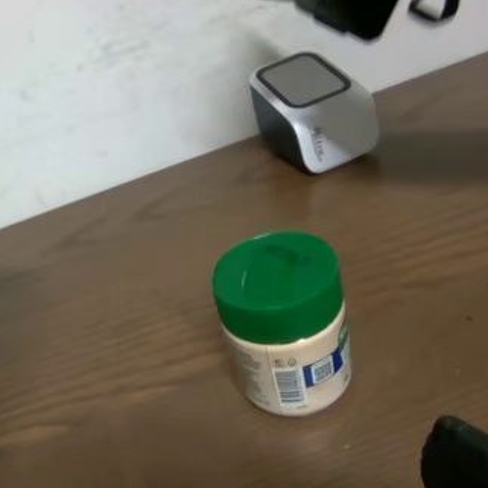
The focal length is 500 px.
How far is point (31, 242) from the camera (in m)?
0.551
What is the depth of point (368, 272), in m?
0.361
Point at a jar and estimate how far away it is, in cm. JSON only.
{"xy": [277, 283], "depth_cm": 24.7}
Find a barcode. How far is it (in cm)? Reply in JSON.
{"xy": [288, 376], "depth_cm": 25.6}
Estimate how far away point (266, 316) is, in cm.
23.6
